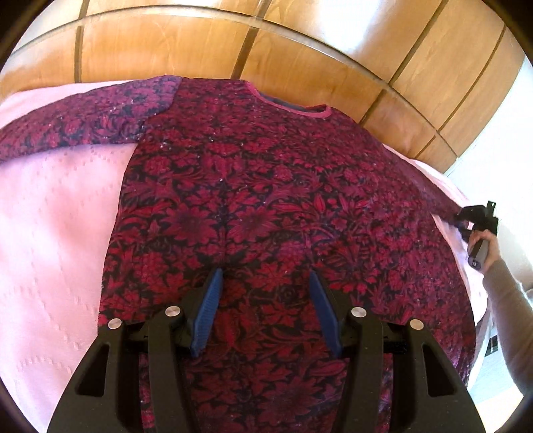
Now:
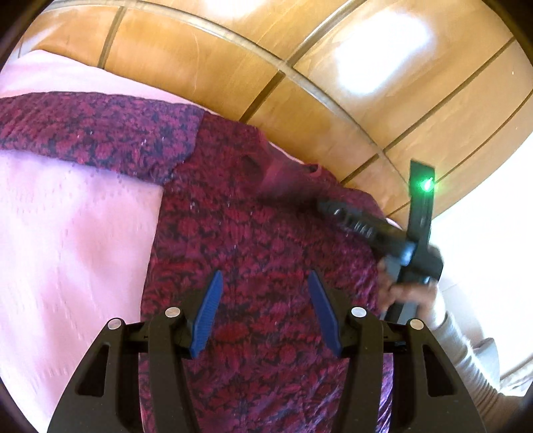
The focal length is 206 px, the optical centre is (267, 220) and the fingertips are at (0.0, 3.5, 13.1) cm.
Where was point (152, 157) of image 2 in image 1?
[120, 118]
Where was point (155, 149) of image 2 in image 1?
[123, 111]
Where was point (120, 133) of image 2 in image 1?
[89, 110]
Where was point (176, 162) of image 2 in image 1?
[148, 115]
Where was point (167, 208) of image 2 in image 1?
[135, 154]
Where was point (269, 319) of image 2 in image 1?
[276, 267]
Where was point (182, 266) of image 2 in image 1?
[151, 209]
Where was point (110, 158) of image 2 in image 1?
[78, 130]
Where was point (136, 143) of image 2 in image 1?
[105, 112]
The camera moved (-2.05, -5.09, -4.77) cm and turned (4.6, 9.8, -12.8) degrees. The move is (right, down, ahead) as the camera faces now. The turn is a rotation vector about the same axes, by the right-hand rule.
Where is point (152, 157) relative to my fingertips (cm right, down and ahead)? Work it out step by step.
In image 1: (120, 118)
Lens distortion: too large to triangulate
Depth by eye ~ 16.6 cm
Right of the camera ~ -11.0 cm
Down from the camera ~ -6.0 cm
From the fingertips = (right, down, depth) - fingertips = (-11.0, -6.0, 16.6) - (0.0, 3.5, 13.1) = (-11.0, -9.5, 3.5) cm
Between the fingers? no
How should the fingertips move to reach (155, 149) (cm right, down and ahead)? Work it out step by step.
In image 1: (123, 111)
Lens distortion: too large to triangulate
Depth by eye ~ 16.9 cm
Right of the camera ~ -10.9 cm
Down from the camera ~ -6.9 cm
From the fingertips = (right, down, depth) - fingertips = (-10.9, -6.9, 16.9) - (0.0, 3.5, 13.1) = (-10.9, -10.4, 3.8) cm
Between the fingers? no
